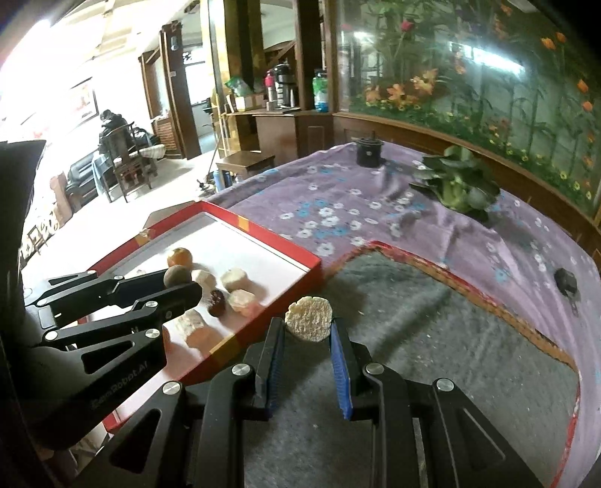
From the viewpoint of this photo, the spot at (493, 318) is 19.1 cm away.
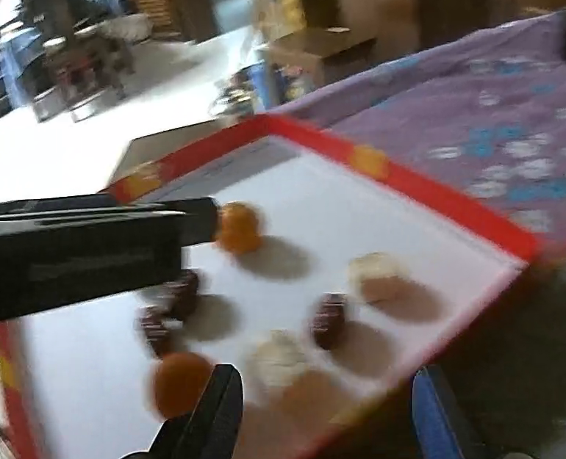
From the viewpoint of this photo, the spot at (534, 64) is 43.3 cm away.
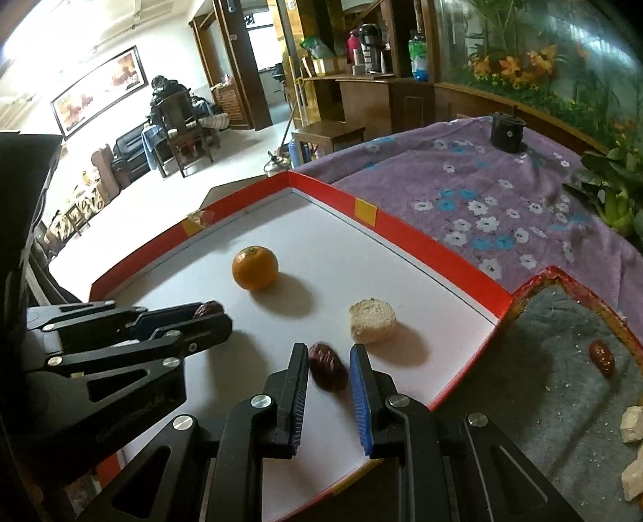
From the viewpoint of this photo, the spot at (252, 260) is 16.9 cm away.
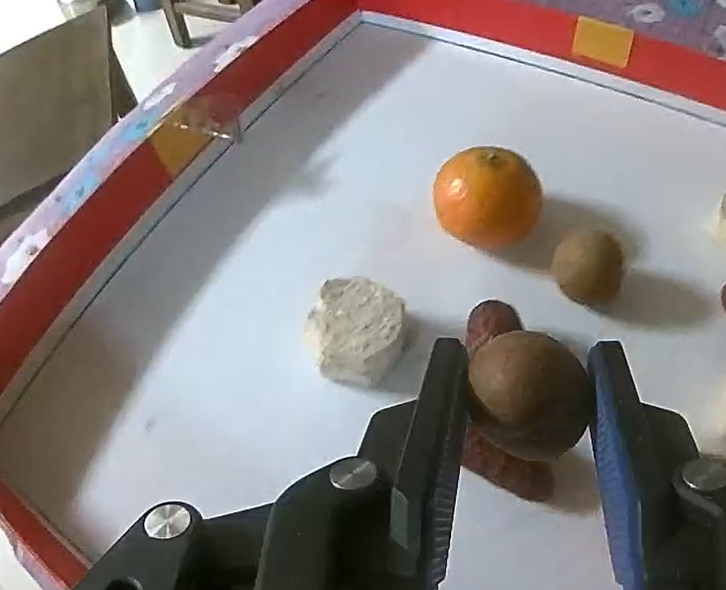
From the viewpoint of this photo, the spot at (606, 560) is 13.6 cm away.
